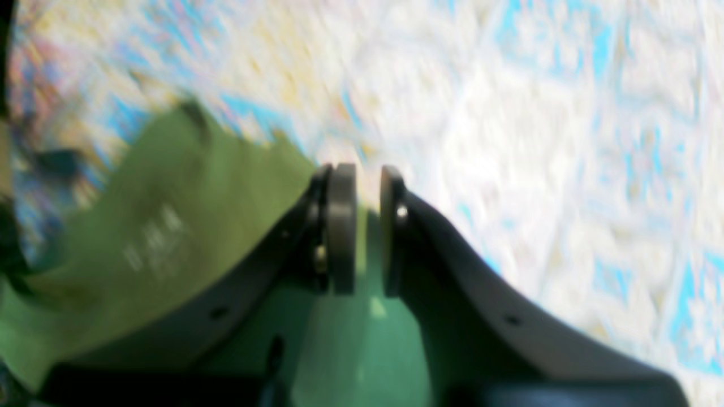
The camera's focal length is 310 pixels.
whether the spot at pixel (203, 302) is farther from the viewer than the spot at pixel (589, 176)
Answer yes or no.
No

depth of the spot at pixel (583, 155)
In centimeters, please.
Somewhere near 21.4 centimeters.

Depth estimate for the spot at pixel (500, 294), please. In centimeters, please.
About 6.2 centimeters from the camera.

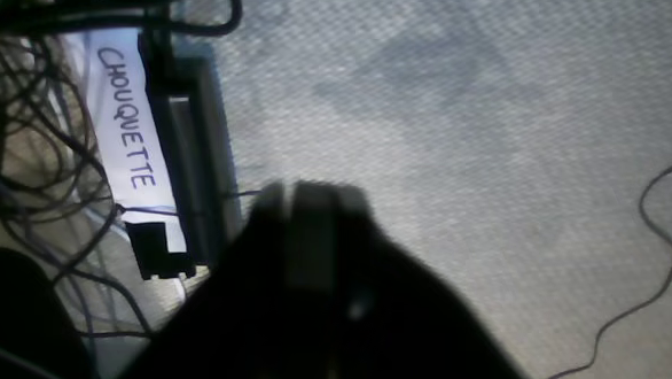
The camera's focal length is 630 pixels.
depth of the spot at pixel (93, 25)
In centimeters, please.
Somewhere near 47.6 centimeters.

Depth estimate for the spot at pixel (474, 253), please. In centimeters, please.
About 62.9 centimeters from the camera.

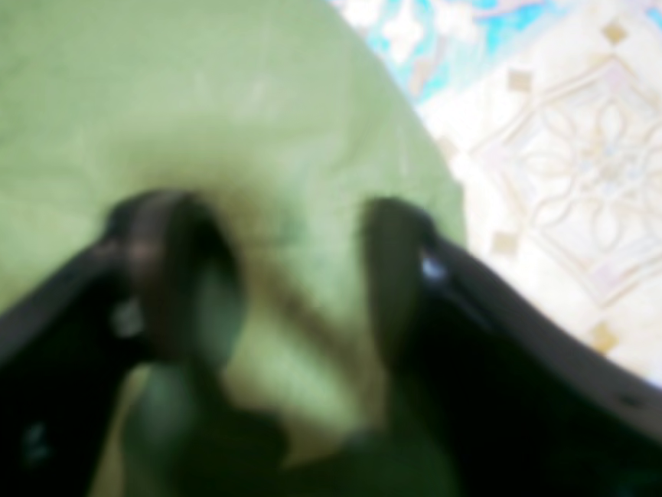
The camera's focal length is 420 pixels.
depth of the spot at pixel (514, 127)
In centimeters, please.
Somewhere near 13.4 centimeters.

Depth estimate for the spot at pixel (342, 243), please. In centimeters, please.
About 10.8 centimeters from the camera.

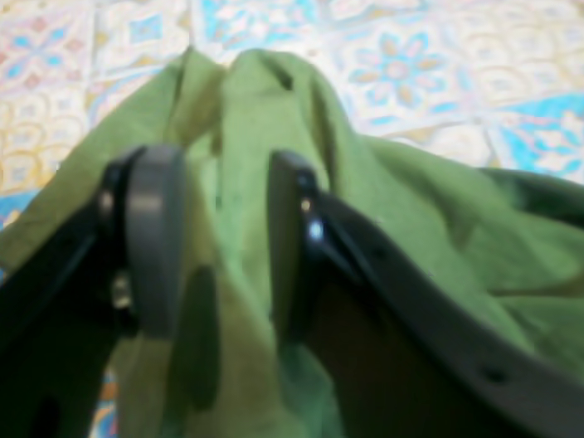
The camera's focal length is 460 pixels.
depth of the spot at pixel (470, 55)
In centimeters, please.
Somewhere near 33.5 centimeters.

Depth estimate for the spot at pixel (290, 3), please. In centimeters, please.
About 35.2 centimeters from the camera.

